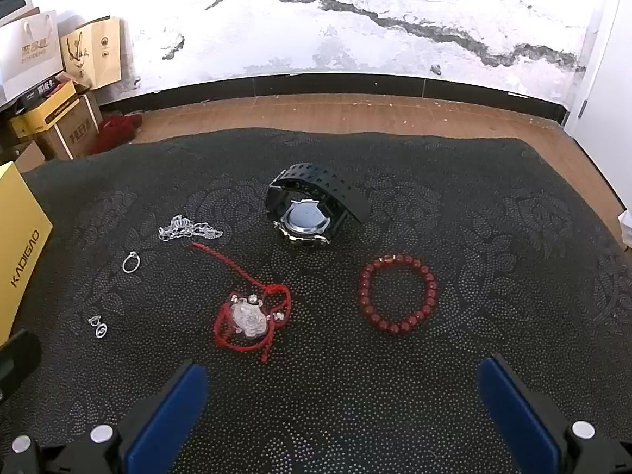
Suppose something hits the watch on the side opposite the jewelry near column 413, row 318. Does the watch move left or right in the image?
right
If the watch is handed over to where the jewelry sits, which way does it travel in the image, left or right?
right
